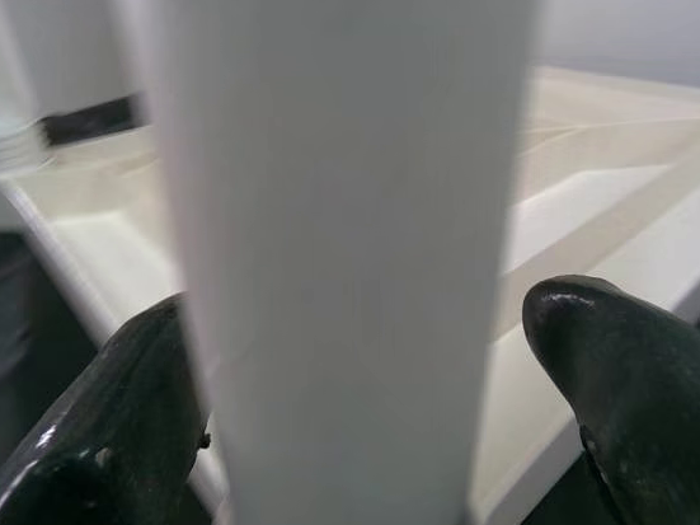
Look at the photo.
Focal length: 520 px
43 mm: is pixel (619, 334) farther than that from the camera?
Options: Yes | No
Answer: Yes
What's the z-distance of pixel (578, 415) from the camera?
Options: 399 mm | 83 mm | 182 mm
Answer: 83 mm
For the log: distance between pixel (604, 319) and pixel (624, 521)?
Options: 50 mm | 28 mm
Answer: 28 mm
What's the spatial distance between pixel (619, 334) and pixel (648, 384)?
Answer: 8 mm
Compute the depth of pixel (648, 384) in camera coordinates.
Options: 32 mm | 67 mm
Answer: 67 mm
